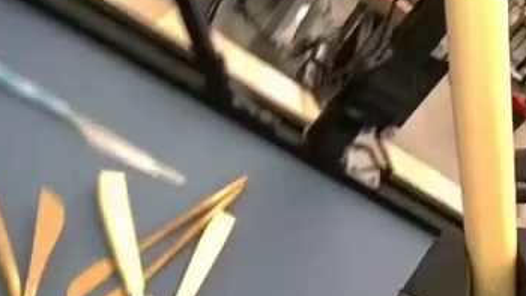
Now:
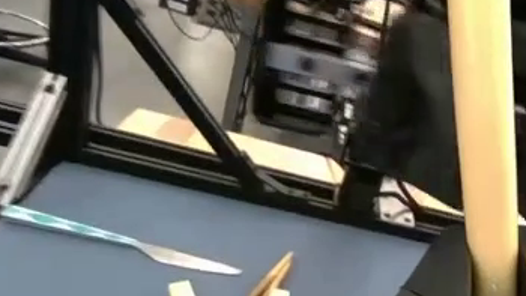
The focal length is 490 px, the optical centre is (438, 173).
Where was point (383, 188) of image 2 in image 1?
[358, 139]
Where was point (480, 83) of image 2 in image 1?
moved
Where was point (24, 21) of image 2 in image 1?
out of view
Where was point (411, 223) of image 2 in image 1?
[375, 183]
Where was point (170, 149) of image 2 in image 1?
[136, 25]
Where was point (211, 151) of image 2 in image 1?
[184, 41]
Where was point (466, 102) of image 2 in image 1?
moved
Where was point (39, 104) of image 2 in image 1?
out of view
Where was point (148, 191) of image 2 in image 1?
[98, 60]
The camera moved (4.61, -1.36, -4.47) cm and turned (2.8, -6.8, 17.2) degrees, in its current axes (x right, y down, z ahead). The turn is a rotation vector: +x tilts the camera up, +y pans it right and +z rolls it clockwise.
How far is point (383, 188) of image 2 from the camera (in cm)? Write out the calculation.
Match in image 1: (358, 139)
Lens distortion: small
Without the rotation = (358, 139) rotated by (-2.8, 6.8, -17.2) degrees = (413, 179)
Parallax in x = 413 - 383 = 30 px
Pixels from centre = 413 - 438 = -25 px
Depth = (focal length × move right - pixels from centre × move ahead) / parallax = (490 × 4.61 - (-25) × (-4.47)) / 30 = (2258.9 - 111.75) / 30 = 2147.15 / 30 = 71.6 cm
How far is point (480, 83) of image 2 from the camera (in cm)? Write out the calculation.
Match in image 1: it moved, so can't triangulate
Depth by eye ≈ 8.3 cm
